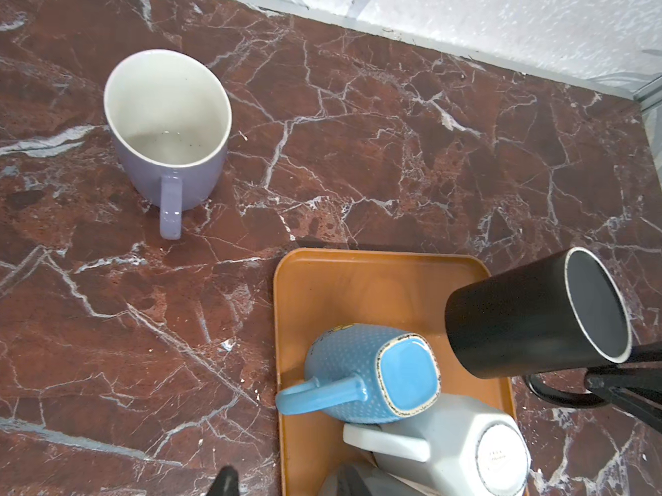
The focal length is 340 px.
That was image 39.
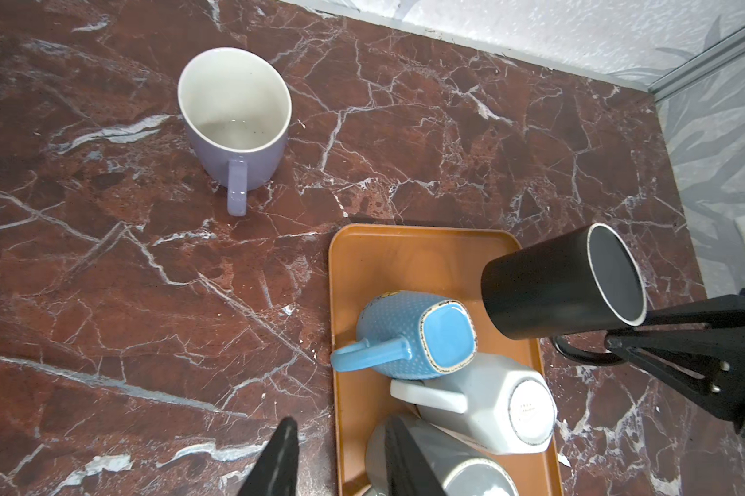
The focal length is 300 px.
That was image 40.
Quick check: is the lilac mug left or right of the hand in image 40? left
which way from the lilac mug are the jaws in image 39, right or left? right
